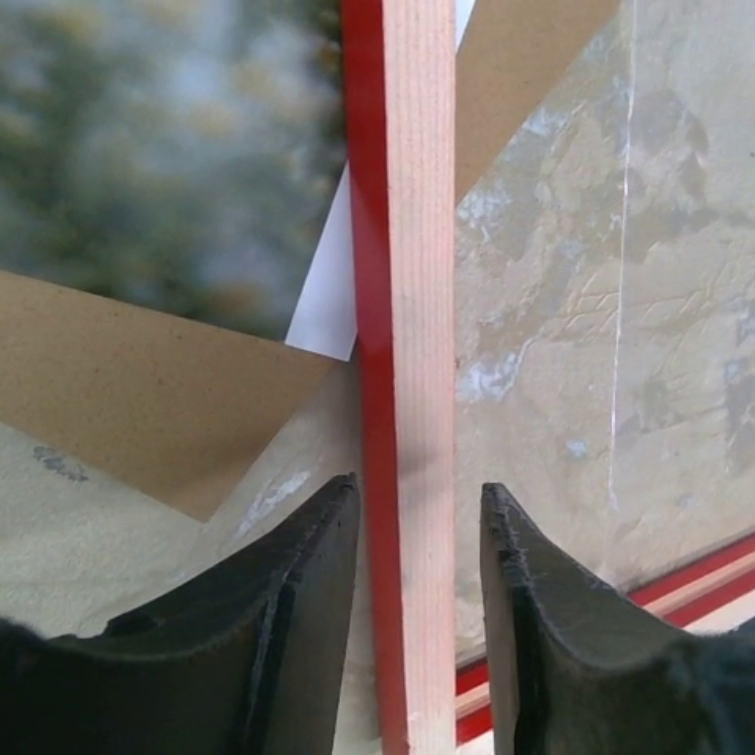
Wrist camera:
| range to the backing board at [14, 362] from gripper tips (metres) | 0.086 |
